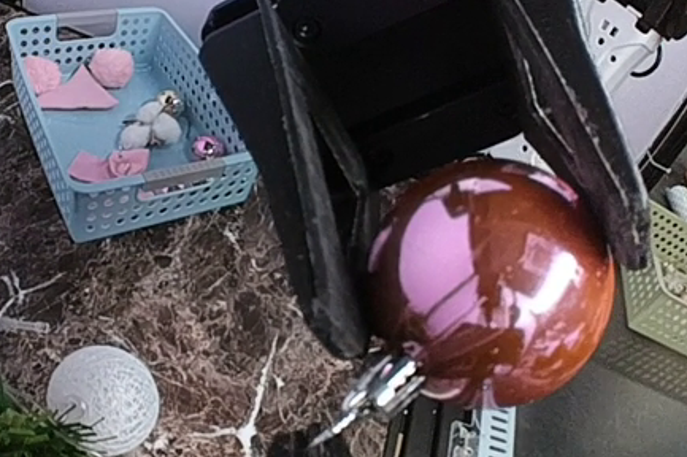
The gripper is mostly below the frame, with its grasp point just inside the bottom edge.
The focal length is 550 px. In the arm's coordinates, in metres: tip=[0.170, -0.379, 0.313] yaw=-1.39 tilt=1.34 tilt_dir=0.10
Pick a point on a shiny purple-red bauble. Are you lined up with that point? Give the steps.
Shiny purple-red bauble: at (491, 281)
Going straight down, the gripper lands at: (309, 452)
Gap right in the image ≈ 0.016 m
Gap up in the image ≈ 0.011 m
Image right, in the arm's axes = (cos(yaw), sin(yaw)) = (cos(-1.39), sin(-1.39)) = (0.180, -0.984)
Image up, in the arm's axes = (-sin(yaw), cos(yaw)) = (0.984, 0.180)
Move = gap right × image right + gap up × image up = 0.016 × (0.180, -0.984) + 0.011 × (0.984, 0.180) = (0.014, -0.014) m
New position = tip + move = (0.170, -0.379) + (0.014, -0.014) = (0.184, -0.393) m
Distance to move = √(0.014² + (-0.014)²) = 0.01980 m
Lined up (within 0.02 m)? 0.01980 < 0.02, so yes
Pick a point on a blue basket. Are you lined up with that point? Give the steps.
Blue basket: at (99, 210)
Going straight down, the gripper lands at: (309, 452)
Gap right in the image ≈ -0.101 m
Gap up in the image ≈ 0.287 m
Image right, in the arm's axes = (cos(yaw), sin(yaw)) = (cos(-1.39), sin(-1.39)) = (0.180, -0.984)
Image up, in the arm's axes = (-sin(yaw), cos(yaw)) = (0.984, 0.180)
Move = gap right × image right + gap up × image up = -0.101 × (0.180, -0.984) + 0.287 × (0.984, 0.180) = (0.264, 0.151) m
New position = tip + move = (0.170, -0.379) + (0.264, 0.151) = (0.434, -0.228) m
Distance to move = √(0.264² + 0.151²) = 0.304 m
Lined up (within 0.02 m)? 0.304 ≥ 0.02, so no
